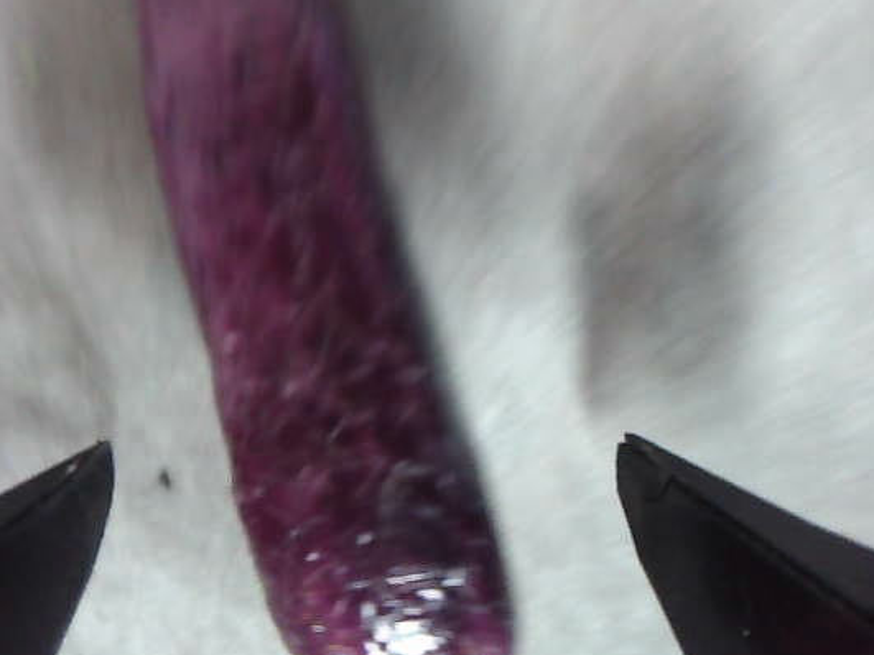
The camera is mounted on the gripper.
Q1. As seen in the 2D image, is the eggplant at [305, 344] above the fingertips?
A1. Yes.

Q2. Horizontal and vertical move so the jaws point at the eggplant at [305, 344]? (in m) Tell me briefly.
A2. Approximately 0.008 m to the left and 0.032 m up.

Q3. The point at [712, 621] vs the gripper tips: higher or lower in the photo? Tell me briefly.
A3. The point at [712, 621] is lower in the photo.

